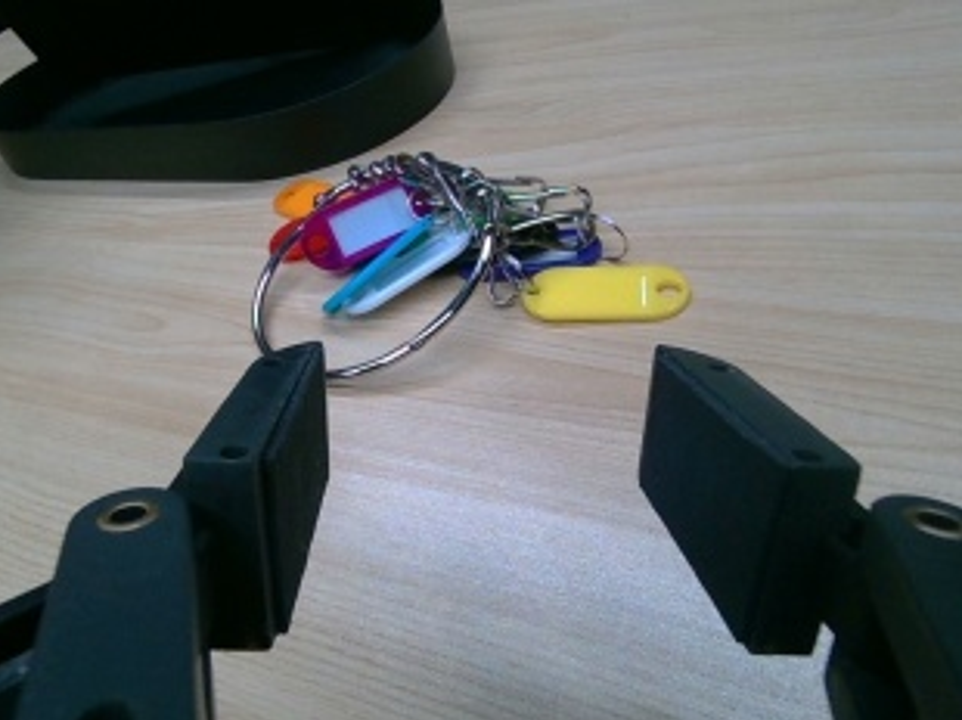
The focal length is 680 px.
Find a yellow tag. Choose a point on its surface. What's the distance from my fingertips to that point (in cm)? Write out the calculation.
Where the fingertips would meet: pixel (483, 411), depth ≈ 11.2 cm
Yellow tag: pixel (612, 290), depth ≈ 19.7 cm
Forward = object depth - fingertip depth = 19.7 - 11.2 = 8.5 cm
Right of the fingertips ≈ 4.5 cm
Down from the fingertips ≈ -3.0 cm
Total distance = √(forward² + right² + down²) = √(8.5² + 4.5² + (-3.0)²) = 10.1 cm
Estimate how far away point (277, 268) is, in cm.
25.4
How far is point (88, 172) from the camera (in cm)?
34.9
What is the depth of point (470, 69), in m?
0.342
